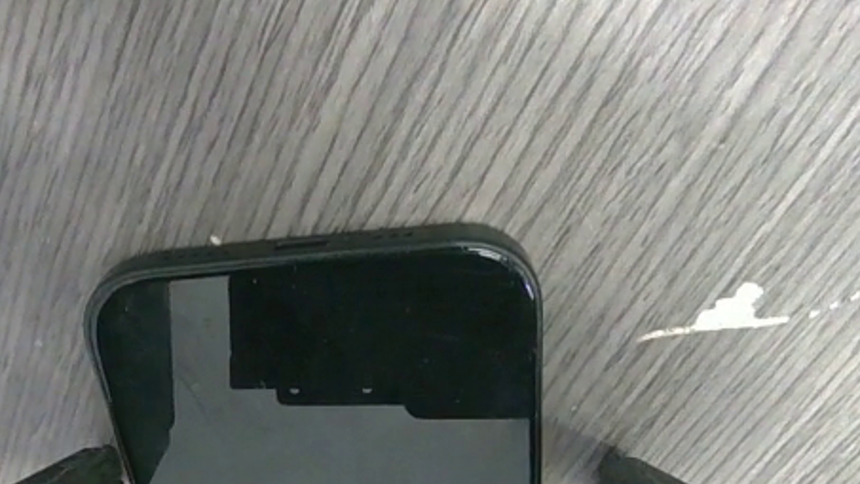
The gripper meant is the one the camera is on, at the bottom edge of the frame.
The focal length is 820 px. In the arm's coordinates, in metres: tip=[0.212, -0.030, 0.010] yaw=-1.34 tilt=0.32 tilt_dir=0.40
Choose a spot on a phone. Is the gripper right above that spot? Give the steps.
Phone: pixel (319, 363)
Where the gripper would land: (354, 467)
Error right in the image ≈ -0.006 m
Error up in the image ≈ 0.024 m
Image right, in the arm's axes = (cos(yaw), sin(yaw)) = (cos(-1.34), sin(-1.34)) = (0.229, -0.973)
Image up, in the arm's axes = (-sin(yaw), cos(yaw)) = (0.973, 0.229)
Move = error right × image right + error up × image up = -0.006 × (0.229, -0.973) + 0.024 × (0.973, 0.229) = (0.022, 0.011) m
New position = tip + move = (0.212, -0.030) + (0.022, 0.011) = (0.234, -0.019) m
Distance to move = √(0.022² + 0.011²) = 0.025 m
Lined up (within 0.02 m)? 0.025 ≥ 0.02, so no
